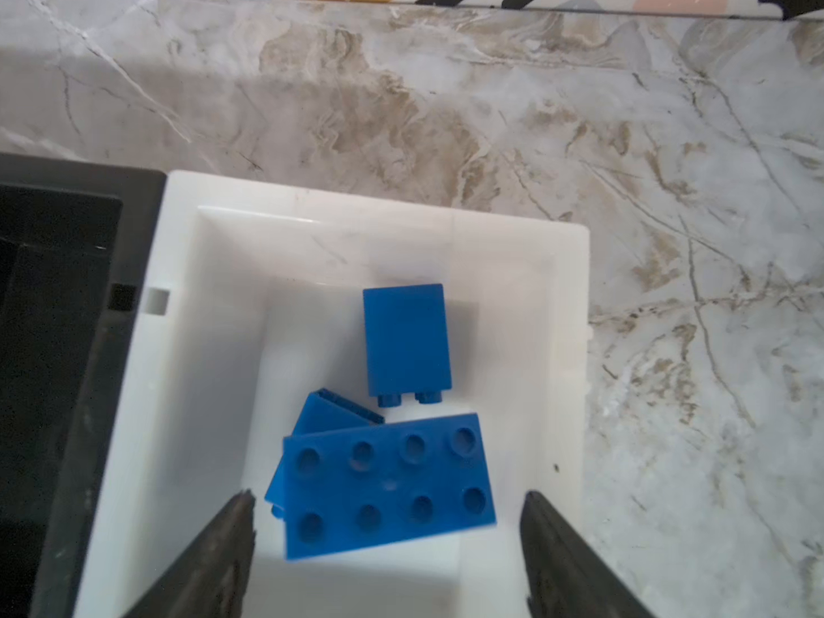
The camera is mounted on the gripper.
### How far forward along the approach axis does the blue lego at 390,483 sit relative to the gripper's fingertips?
1.2 centimetres

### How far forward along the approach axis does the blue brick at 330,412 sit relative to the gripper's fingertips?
4.3 centimetres

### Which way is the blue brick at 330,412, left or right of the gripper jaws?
left

